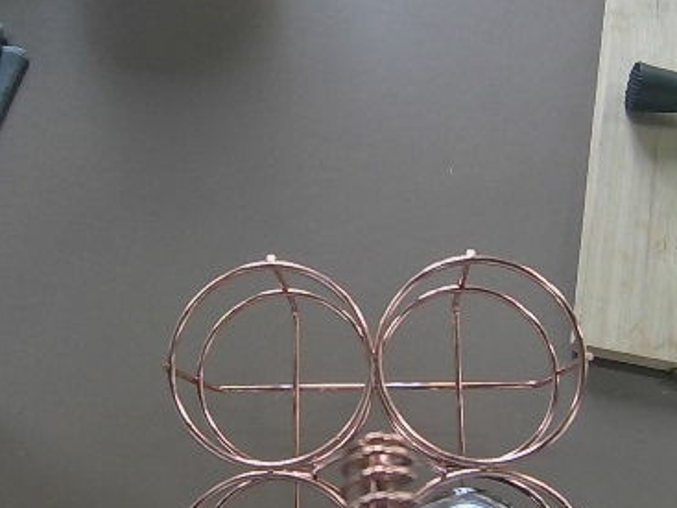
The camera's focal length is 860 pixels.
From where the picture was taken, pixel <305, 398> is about 51.4cm away.
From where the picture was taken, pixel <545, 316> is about 53.3cm away.
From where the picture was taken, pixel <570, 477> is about 49.2cm away.
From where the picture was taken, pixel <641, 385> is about 51.4cm away.
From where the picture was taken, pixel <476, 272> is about 54.7cm away.
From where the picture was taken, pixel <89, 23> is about 63.5cm away.
